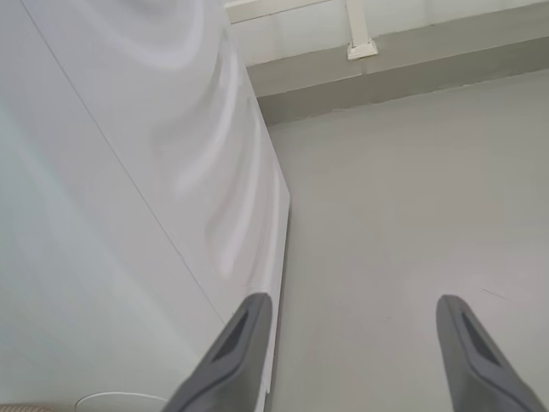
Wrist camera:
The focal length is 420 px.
Prompt: How far off is the spot at pixel (526, 271) from whoever took this picture? I need it in centimetres.
Response: 50.6 cm

Prompt: Need the closer of the spot at pixel (446, 82) and the spot at pixel (471, 136) to the camera.
Response: The spot at pixel (471, 136)

Prompt: Tell me the distance from the viewpoint to the spot at pixel (407, 405). I need it in centimetres.
Response: 41.6 cm

Prompt: Measure the spot at pixel (526, 271) to the spot at pixel (135, 91), straight line. I need it in centimetres.
Response: 49.1 cm

